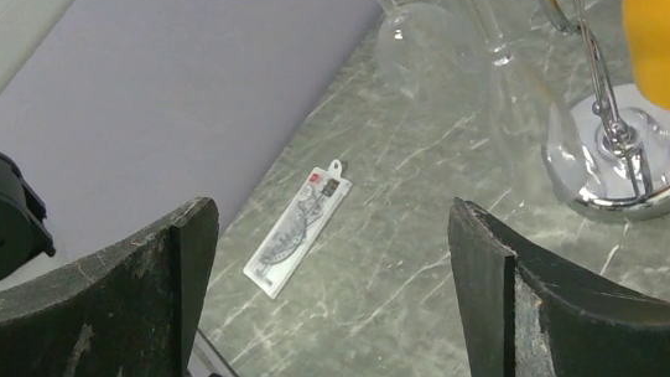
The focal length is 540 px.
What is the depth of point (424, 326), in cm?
52.7
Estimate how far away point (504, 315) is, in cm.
9.4
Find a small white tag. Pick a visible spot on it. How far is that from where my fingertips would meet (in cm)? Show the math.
Where the fingertips would meet: pixel (332, 215), depth: about 14.9 cm
Small white tag: pixel (282, 249), depth: about 70.3 cm
Forward = object depth - fingertip depth = 70.3 - 14.9 = 55.4 cm
Right of the fingertips: about -8.6 cm
Down from the fingertips: about 11.5 cm
Distance = sqrt(forward^2 + right^2 + down^2) = sqrt(55.4^2 + (-8.6)^2 + 11.5^2) = 57.2 cm
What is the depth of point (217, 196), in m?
0.801
